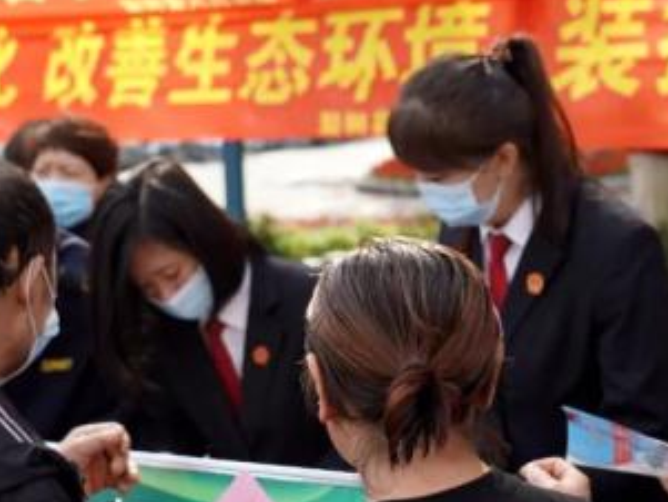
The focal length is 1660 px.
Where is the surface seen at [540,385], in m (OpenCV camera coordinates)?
(0.36, 0.23, 2.88)

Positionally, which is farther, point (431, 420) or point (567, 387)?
point (567, 387)

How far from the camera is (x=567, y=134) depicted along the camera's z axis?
2.98m

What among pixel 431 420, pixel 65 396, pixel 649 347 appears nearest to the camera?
pixel 431 420

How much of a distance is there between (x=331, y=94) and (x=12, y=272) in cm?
312

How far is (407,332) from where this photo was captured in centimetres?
164

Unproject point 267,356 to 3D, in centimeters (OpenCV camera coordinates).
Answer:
(-13, 20, 317)

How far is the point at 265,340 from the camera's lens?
3170 mm

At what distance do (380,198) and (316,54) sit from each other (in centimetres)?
1888

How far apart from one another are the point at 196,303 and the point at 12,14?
295cm

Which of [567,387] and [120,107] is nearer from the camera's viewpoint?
[567,387]

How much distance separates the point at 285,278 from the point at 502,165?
1.83 ft

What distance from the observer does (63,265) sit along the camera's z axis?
134 inches

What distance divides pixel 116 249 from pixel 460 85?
74cm

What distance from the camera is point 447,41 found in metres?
4.88

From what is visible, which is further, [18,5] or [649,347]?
[18,5]

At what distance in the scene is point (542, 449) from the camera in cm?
289

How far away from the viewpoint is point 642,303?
2.81 meters

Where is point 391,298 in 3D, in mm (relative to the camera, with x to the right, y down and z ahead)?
(58, 48, 1647)

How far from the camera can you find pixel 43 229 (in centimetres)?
210

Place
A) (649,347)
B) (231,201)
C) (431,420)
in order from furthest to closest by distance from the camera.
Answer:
1. (231,201)
2. (649,347)
3. (431,420)

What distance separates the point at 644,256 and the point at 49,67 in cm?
343

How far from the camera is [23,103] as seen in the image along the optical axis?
19.4 ft
